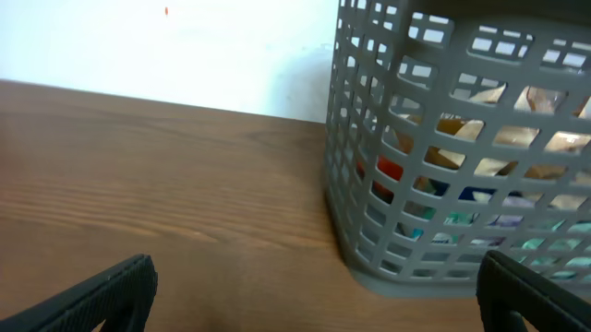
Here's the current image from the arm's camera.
- Which sits further from the lens, the spot at pixel (294, 151) or the spot at pixel (418, 282)?
= spot at pixel (294, 151)
- Which sits further from the lens, the spot at pixel (190, 25) or the spot at pixel (399, 58)?
= spot at pixel (190, 25)
- Which sits further from the lens, the spot at pixel (349, 144) or the spot at pixel (330, 26)?
= spot at pixel (330, 26)
- Find the distance between the spot at pixel (15, 71) and the camera. (Unit: centimeters)
= 56.5
- How far are the spot at pixel (399, 58) and the spot at pixel (294, 151) from each other in centimeters?
= 34.2
- What distance separates the spot at pixel (190, 25) from the spot at pixel (418, 282) in centimeters?
= 53.2
